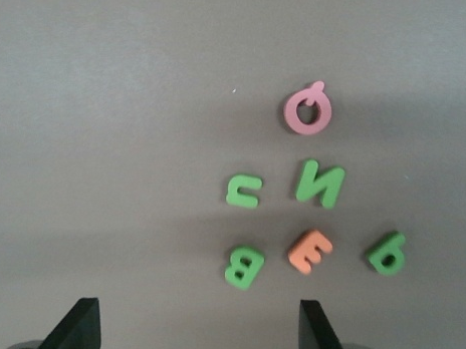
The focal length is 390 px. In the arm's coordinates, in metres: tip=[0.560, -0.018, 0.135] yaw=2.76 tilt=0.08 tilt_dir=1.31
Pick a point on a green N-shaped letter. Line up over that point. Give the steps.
Green N-shaped letter: pixel (312, 184)
Going straight down, the gripper lands at: (208, 228)
Offset right in the picture ≈ 0.080 m
Offset up in the picture ≈ 0.035 m
Picture right, in the arm's axes = (cos(yaw), sin(yaw)) = (cos(2.76), sin(2.76)) = (-0.928, 0.372)
Picture up, in the arm's axes = (-sin(yaw), cos(yaw)) = (-0.372, -0.928)
Move = offset right × picture right + offset up × picture up = 0.080 × (-0.928, 0.372) + 0.035 × (-0.372, -0.928) = (-0.087, -0.003) m
Goal = tip + move = (0.560, -0.018) + (-0.087, -0.003) = (0.473, -0.021) m
Distance to move = √((-0.087)² + (-0.003)²) = 0.087 m
Lined up already (within 0.02 m)? 0.087 ≥ 0.02, so no
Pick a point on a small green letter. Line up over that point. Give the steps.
Small green letter: pixel (386, 257)
Going straight down, the gripper lands at: (208, 228)
Offset right in the picture ≈ 0.141 m
Offset up in the picture ≈ -0.026 m
Picture right, in the arm's axes = (cos(yaw), sin(yaw)) = (cos(2.76), sin(2.76)) = (-0.928, 0.372)
Picture up, in the arm's axes = (-sin(yaw), cos(yaw)) = (-0.372, -0.928)
Move = offset right × picture right + offset up × picture up = 0.141 × (-0.928, 0.372) + (-0.026) × (-0.372, -0.928) = (-0.121, 0.077) m
Goal = tip + move = (0.560, -0.018) + (-0.121, 0.077) = (0.439, 0.059) m
Distance to move = √((-0.121)² + 0.077²) = 0.143 m
Lined up already (within 0.02 m)? 0.143 ≥ 0.02, so no
